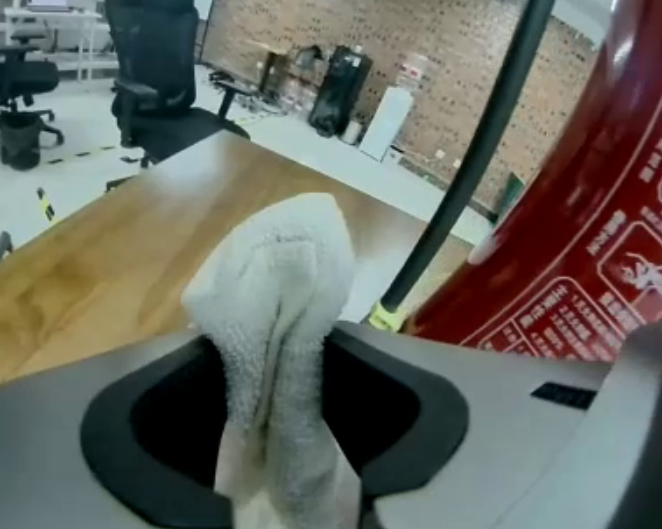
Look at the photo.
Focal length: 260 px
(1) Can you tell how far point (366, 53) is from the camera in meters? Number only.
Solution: 2.58
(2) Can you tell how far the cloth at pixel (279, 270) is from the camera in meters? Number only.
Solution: 0.07
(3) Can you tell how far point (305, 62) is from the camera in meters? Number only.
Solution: 2.55
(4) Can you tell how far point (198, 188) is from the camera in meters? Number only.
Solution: 0.30
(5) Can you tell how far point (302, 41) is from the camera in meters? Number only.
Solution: 2.66
